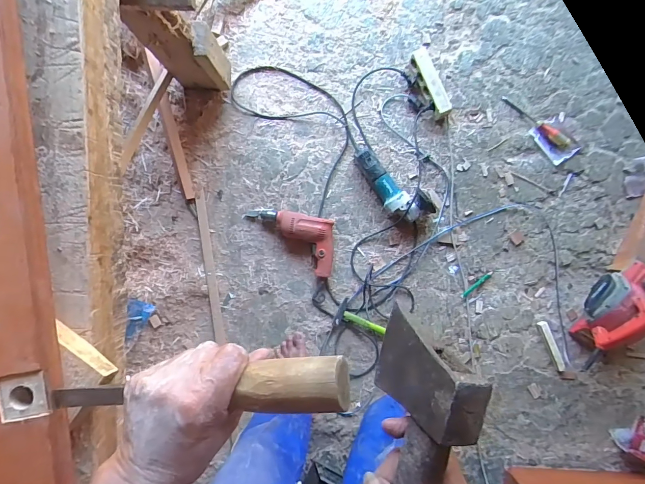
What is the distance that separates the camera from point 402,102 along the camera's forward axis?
1.074m

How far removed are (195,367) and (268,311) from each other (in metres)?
0.803

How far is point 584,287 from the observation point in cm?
102.2

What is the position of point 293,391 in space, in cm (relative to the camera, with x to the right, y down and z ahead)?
(-2.0, 10.4, 25.3)

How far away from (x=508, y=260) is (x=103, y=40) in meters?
1.064

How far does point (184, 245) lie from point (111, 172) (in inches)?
25.12

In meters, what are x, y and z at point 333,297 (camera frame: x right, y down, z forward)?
(0.032, 0.162, 1.070)

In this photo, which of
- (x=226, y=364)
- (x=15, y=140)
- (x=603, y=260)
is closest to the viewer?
(x=226, y=364)

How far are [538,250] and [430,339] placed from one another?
0.945 metres

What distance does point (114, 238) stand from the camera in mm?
460

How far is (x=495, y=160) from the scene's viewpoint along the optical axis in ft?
3.497

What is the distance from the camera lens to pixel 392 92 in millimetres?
1078

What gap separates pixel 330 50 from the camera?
108.4 centimetres

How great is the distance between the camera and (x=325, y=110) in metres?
1.089

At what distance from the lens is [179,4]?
0.606 m

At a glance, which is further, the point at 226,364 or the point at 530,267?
the point at 530,267

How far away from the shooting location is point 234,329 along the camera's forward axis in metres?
1.061

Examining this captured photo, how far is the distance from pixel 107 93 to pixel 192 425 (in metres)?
0.410

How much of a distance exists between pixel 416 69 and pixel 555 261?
2.242 ft

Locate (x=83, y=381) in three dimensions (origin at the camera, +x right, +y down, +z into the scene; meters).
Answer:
(-0.238, 0.139, 0.363)

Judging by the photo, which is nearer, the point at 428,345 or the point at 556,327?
the point at 428,345

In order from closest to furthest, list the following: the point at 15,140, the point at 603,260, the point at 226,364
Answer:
the point at 226,364
the point at 15,140
the point at 603,260

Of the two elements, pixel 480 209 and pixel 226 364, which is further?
pixel 480 209
